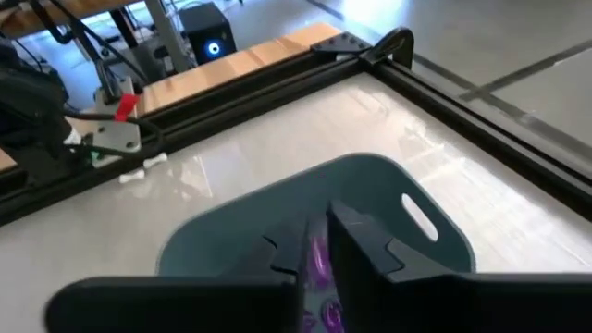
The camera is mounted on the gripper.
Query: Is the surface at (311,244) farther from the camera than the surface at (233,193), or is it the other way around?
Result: the surface at (233,193)
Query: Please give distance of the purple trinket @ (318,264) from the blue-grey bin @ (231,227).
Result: 6.4 cm
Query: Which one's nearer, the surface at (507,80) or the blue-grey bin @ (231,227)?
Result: the blue-grey bin @ (231,227)
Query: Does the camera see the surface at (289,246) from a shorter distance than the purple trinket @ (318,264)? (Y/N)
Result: Y
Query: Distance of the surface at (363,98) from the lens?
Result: 33.9 cm
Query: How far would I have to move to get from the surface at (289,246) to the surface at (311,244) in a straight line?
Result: 15.0 cm
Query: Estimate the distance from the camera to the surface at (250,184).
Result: 27.6 cm
